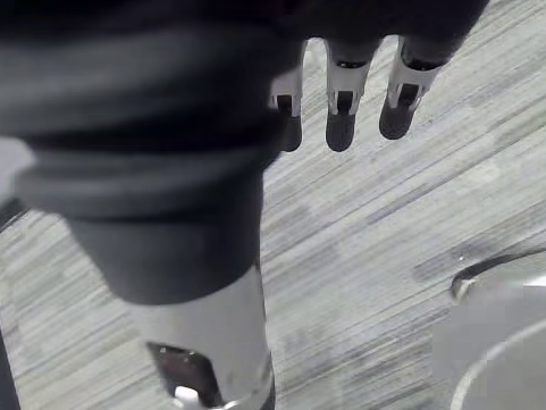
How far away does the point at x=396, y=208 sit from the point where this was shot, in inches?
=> 23.7 in
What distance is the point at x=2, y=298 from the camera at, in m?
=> 0.973 m
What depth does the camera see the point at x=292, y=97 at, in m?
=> 0.145 m
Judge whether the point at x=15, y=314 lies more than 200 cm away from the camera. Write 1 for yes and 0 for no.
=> 0
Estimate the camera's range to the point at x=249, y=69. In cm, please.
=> 4.8 cm
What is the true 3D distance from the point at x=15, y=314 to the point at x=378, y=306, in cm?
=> 98.2 cm
